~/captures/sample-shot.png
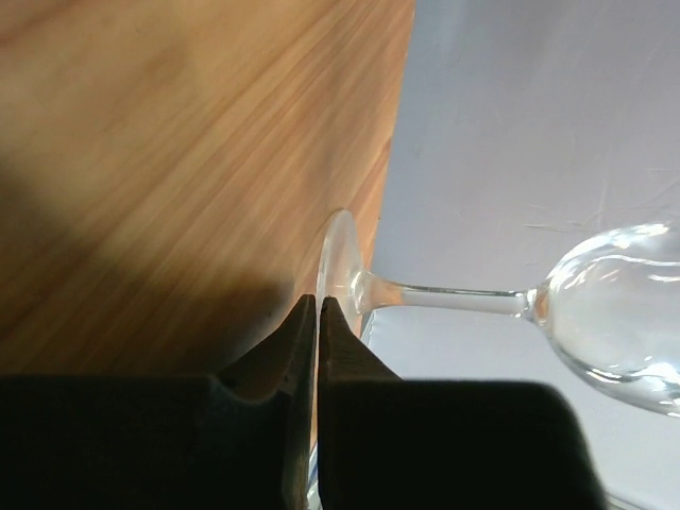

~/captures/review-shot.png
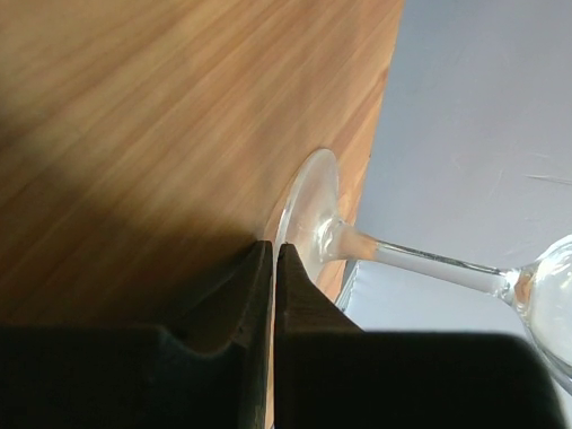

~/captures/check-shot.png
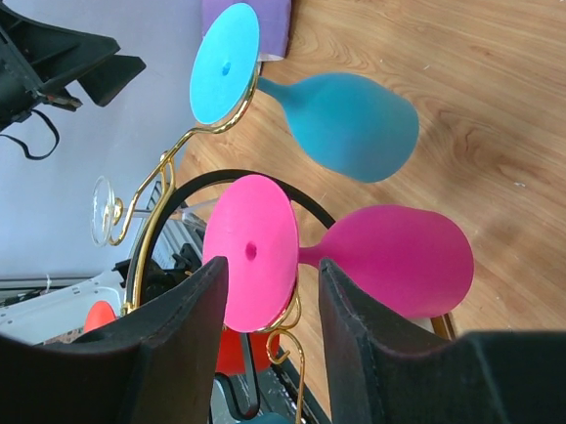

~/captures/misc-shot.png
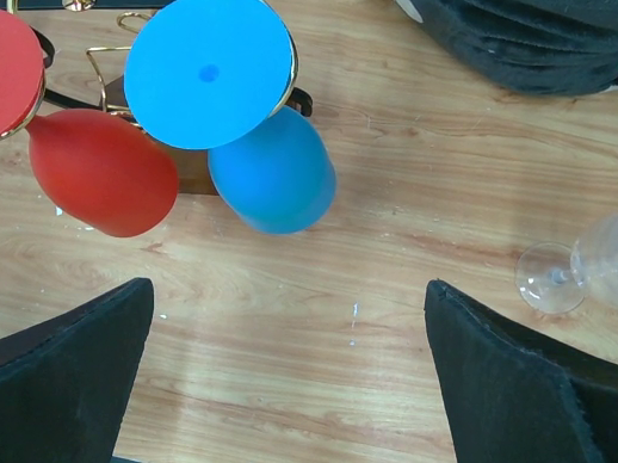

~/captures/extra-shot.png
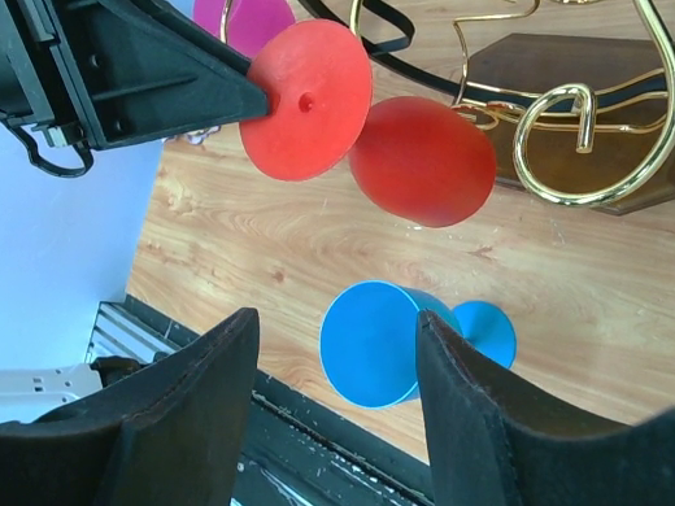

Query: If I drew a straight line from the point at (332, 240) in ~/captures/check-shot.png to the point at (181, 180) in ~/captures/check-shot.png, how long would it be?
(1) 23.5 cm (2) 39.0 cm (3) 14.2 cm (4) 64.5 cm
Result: (4) 64.5 cm
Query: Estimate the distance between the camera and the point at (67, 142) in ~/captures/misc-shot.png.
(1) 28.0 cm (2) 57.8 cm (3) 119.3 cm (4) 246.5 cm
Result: (1) 28.0 cm
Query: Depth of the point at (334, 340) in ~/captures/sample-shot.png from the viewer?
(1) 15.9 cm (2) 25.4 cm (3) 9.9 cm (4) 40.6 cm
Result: (3) 9.9 cm
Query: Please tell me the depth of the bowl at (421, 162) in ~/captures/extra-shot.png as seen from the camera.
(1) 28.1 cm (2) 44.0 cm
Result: (1) 28.1 cm
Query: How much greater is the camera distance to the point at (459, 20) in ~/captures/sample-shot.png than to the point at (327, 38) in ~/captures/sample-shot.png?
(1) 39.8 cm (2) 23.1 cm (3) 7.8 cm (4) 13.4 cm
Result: (4) 13.4 cm
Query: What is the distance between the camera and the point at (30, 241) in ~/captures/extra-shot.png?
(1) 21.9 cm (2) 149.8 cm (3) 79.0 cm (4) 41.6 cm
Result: (3) 79.0 cm
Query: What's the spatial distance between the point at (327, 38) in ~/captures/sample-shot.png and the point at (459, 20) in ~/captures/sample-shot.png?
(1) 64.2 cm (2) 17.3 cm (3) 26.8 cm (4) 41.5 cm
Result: (2) 17.3 cm
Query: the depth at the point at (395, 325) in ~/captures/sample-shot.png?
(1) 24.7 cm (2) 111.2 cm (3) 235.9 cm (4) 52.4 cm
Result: (4) 52.4 cm
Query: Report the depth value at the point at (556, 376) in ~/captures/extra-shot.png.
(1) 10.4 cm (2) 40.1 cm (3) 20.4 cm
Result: (2) 40.1 cm
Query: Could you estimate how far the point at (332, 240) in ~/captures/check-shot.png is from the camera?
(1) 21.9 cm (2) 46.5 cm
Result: (1) 21.9 cm
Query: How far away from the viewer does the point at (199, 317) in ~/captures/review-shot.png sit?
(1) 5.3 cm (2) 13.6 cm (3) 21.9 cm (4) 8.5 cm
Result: (4) 8.5 cm
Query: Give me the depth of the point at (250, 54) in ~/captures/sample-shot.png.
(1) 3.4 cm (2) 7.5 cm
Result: (2) 7.5 cm
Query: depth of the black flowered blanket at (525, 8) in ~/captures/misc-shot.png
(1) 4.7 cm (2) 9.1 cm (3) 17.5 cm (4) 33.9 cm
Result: (4) 33.9 cm
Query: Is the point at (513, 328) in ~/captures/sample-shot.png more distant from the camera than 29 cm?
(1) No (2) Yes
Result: (2) Yes
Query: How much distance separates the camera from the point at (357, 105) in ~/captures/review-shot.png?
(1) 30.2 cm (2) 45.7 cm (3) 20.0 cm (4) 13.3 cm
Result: (3) 20.0 cm
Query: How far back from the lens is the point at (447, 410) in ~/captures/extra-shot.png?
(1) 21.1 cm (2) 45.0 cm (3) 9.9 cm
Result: (3) 9.9 cm
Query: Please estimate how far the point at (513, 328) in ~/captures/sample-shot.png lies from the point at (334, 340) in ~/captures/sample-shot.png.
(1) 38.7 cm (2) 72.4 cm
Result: (1) 38.7 cm
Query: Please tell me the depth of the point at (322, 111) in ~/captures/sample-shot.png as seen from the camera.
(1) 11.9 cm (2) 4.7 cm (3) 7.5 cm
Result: (1) 11.9 cm
